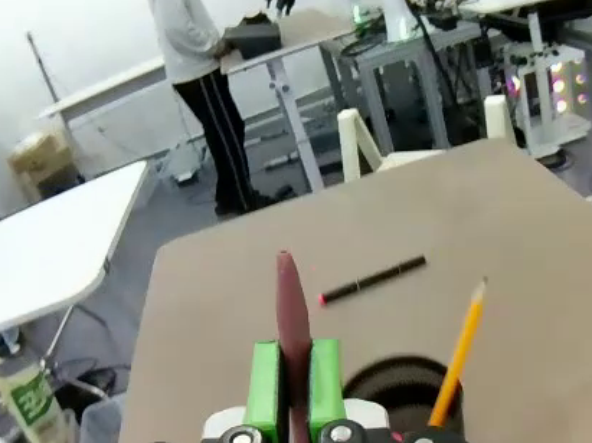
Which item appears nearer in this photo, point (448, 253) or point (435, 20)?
point (448, 253)

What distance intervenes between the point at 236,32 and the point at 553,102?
5.806 ft

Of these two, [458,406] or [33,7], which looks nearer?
[458,406]

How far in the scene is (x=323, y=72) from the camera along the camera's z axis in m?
4.16

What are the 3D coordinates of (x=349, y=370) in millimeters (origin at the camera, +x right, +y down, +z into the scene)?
(52, 144, 491)

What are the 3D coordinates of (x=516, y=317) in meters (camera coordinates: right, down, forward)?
(0.217, 0.093, 0.478)

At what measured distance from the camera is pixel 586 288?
1.562 feet

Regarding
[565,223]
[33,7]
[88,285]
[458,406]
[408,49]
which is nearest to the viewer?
[458,406]

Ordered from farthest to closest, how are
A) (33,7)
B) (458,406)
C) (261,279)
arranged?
(33,7), (261,279), (458,406)

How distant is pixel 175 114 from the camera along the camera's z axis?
4.13 meters

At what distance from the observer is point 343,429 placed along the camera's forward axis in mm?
107

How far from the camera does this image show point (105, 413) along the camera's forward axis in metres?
1.63

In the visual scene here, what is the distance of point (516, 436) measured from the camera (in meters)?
0.37

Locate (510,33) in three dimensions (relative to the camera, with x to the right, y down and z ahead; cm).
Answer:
(122.3, -107.8, 268.9)

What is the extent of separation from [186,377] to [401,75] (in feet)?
8.83

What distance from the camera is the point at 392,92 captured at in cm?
297.6

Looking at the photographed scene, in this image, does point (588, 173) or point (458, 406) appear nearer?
point (458, 406)

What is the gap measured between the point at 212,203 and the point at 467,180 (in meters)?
2.75

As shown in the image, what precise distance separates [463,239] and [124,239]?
9.922ft

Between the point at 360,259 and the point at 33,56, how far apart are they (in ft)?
13.23

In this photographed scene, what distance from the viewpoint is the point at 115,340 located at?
2334 mm

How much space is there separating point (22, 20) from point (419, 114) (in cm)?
313.1

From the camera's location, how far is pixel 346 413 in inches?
4.66
